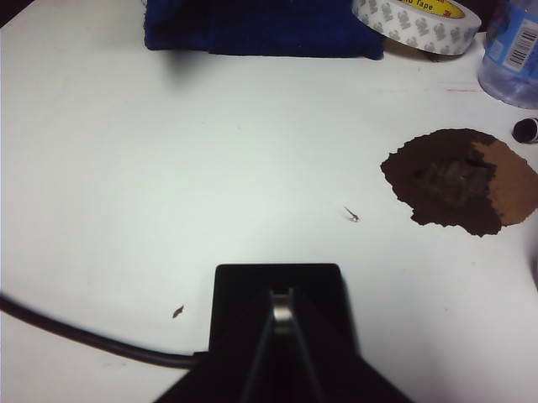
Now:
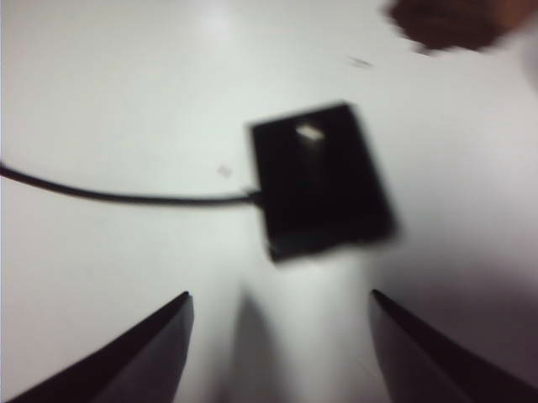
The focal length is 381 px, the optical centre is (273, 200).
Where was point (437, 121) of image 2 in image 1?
[426, 304]
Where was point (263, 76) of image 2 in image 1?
[249, 205]
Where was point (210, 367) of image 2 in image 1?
out of view
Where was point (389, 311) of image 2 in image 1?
on the gripper
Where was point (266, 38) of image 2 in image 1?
[261, 164]
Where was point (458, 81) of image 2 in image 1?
[450, 261]
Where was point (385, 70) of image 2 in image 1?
[376, 230]
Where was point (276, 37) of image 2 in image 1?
[272, 166]
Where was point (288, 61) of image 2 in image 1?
[279, 195]
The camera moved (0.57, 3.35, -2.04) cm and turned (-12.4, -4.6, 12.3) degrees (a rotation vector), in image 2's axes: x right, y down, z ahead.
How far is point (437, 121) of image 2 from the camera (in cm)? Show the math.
Same point in image 1: (426, 304)
Lens distortion: small
Corrected for the turn = (426, 304) rotated by (12.4, 4.6, -12.3) degrees = (468, 184)
Shift in y = 184 - 121 = 63 px
Pixels from centre = 184 - 200 = -16 px
Depth = (focal length × move down - pixels from centre × move ahead) / shift = (381 × 3.35 - (-16) × (-2.04)) / 63 = (1276.35 - 32.64) / 63 = 1243.71 / 63 = 19.7 cm
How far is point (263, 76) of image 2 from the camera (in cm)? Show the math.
Same point in image 1: (249, 205)
Lens distortion: small
Corrected for the turn = (249, 205) rotated by (12.4, 4.6, -12.3) degrees = (272, 124)
Shift in y = 124 - 76 = 48 px
Pixels from centre = 124 - 200 = -76 px
Depth = (focal length × move down - pixels from centre × move ahead) / shift = (381 × 3.35 - (-76) × (-2.04)) / 48 = (1276.35 - 155.04) / 48 = 1121.31 / 48 = 23.4 cm
